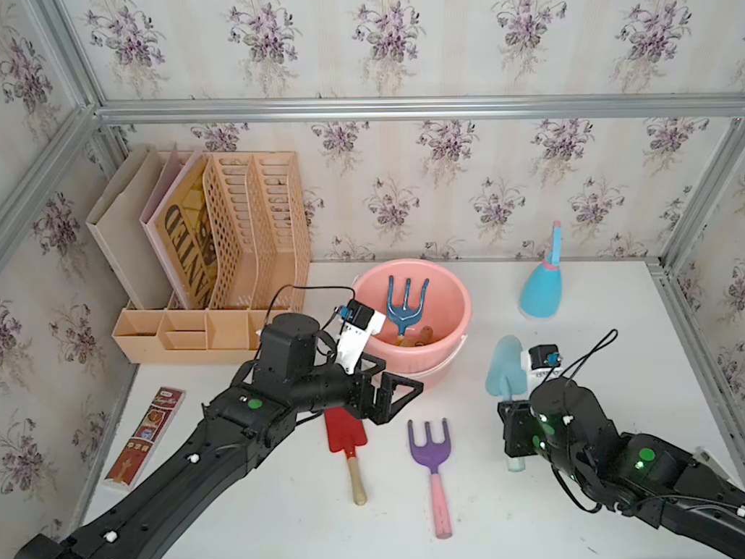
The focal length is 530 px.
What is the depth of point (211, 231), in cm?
104.7
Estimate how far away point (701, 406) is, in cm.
99.7
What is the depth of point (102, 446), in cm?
98.6
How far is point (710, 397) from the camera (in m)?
1.031
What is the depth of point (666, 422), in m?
0.972
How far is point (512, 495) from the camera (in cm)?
88.8
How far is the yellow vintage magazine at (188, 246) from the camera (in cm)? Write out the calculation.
Edges: (180, 187), (195, 306)
True size ≈ 22.6 cm
Size in the image = sqrt((195 - 180)^2 + (306 - 187)^2) = 120 px
Distance from the camera = focal length * true size / size in the image = 530 * 22.6 / 120 = 99.8 cm
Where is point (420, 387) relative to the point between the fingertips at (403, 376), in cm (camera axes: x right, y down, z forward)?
2.3, 0.9, -4.5
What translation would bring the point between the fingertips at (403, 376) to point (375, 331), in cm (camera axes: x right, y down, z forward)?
-3.9, -6.7, -6.6
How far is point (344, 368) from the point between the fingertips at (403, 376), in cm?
10.8
